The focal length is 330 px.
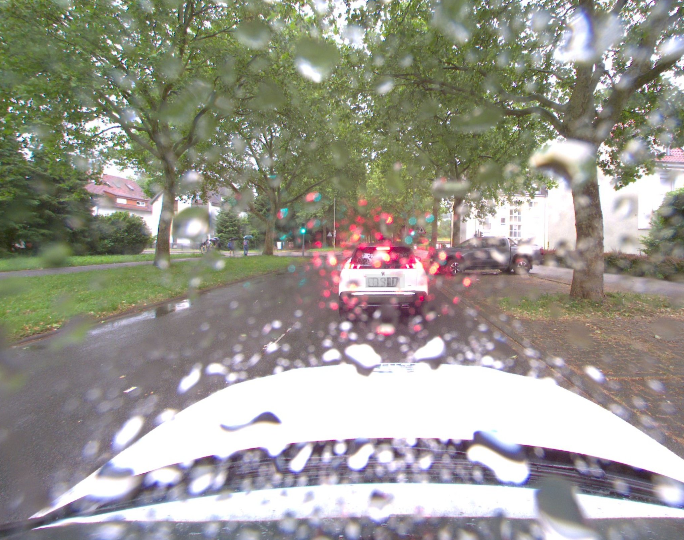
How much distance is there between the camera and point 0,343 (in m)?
5.60

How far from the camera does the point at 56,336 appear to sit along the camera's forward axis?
6.33 metres

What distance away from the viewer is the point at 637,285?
9.50m

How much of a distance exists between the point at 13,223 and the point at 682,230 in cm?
3713

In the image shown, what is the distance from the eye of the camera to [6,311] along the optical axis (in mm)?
7117

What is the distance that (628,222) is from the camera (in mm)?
19940

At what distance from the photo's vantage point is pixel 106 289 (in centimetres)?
1000

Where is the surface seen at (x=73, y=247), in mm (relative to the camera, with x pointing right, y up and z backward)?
(-20314, 1880, -28062)

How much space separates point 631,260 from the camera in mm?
12732

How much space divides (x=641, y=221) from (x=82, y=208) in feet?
138

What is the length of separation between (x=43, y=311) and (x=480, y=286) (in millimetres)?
10933

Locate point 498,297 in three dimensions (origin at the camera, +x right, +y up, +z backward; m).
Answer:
(4.14, -0.72, -8.20)

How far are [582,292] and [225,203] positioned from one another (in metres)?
51.6

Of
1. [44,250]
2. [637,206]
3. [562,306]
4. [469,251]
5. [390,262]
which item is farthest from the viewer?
[44,250]

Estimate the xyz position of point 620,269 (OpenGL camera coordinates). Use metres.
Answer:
(13.06, -0.04, -13.65)

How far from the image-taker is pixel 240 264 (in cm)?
1927

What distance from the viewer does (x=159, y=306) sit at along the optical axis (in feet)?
28.5

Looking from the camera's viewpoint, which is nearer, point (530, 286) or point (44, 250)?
point (530, 286)

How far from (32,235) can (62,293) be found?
22006 millimetres

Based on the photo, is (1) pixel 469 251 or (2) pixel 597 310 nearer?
(2) pixel 597 310

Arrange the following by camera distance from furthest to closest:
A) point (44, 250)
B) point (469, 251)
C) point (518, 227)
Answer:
point (518, 227), point (44, 250), point (469, 251)

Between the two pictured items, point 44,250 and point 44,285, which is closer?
point 44,285

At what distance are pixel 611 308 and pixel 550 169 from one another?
890 cm
